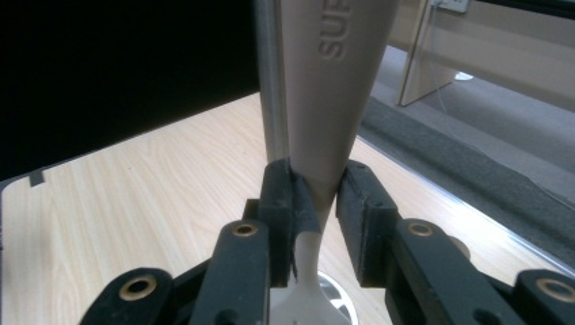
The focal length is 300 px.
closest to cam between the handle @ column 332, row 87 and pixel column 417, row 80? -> That's the handle @ column 332, row 87.
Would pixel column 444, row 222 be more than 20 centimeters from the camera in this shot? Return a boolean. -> true
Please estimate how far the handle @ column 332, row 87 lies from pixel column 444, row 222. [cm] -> Best guess: 45.3 centimeters.
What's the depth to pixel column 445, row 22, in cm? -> 151.5 centimeters from the camera.
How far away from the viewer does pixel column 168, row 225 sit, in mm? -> About 452 millimeters from the camera.
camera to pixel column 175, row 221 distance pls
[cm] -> It's roughly 45.8 centimeters from the lens.
